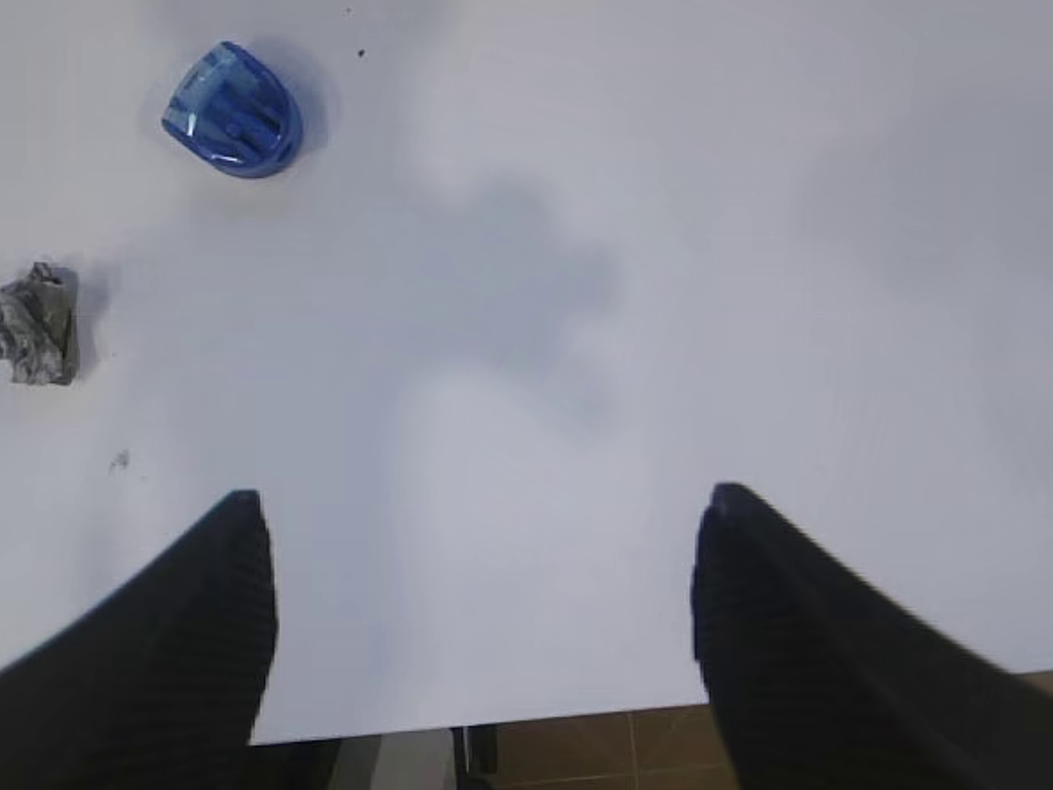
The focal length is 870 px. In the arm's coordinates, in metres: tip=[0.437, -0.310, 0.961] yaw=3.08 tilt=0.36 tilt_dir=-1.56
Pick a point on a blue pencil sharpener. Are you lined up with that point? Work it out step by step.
Blue pencil sharpener: pixel (236, 109)
Going straight down, the gripper lands at: (484, 370)
Offset right in the image: about -0.079 m
Offset up in the image: about 0.085 m
Image right, in the arm's axes = (cos(yaw), sin(yaw)) = (cos(3.08), sin(3.08)) = (-0.998, 0.062)
Image up, in the arm's axes = (-sin(yaw), cos(yaw)) = (-0.062, -0.998)
Move = offset right * image right + offset up * image up = -0.079 * (-0.998, 0.062) + 0.085 * (-0.062, -0.998) = (0.074, -0.090) m
New position = tip + move = (0.437, -0.310) + (0.074, -0.090) = (0.511, -0.400) m
Length of the move = sqrt(0.074^2 + (-0.090)^2) = 0.117 m
Lined up (within 0.02 m)? 0.117 >= 0.02, so no
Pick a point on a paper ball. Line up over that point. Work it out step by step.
Paper ball: pixel (29, 323)
Going straight down, the gripper lands at: (484, 370)
Offset right in the image: about -0.142 m
Offset up in the image: about 0.017 m
Image right, in the arm's axes = (cos(yaw), sin(yaw)) = (cos(3.08), sin(3.08)) = (-0.998, 0.062)
Image up, in the arm's axes = (-sin(yaw), cos(yaw)) = (-0.062, -0.998)
Move = offset right * image right + offset up * image up = -0.142 * (-0.998, 0.062) + 0.017 * (-0.062, -0.998) = (0.141, -0.026) m
New position = tip + move = (0.437, -0.310) + (0.141, -0.026) = (0.578, -0.336) m
Length of the move = sqrt(0.141^2 + (-0.026)^2) = 0.143 m
Lined up before moving (within 0.02 m)? 0.143 >= 0.02, so no
